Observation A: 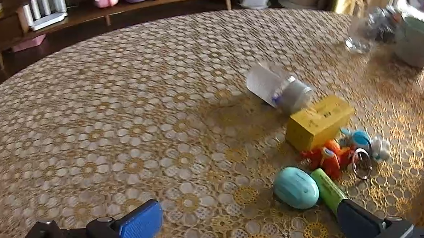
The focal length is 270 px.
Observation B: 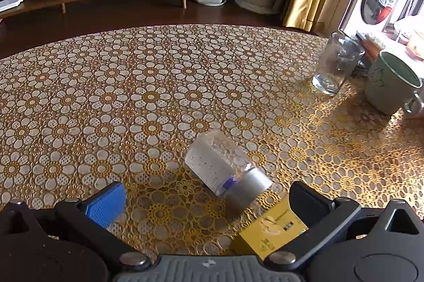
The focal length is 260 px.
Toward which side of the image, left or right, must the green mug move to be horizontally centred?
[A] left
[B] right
[A]
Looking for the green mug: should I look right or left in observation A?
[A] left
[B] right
[B]
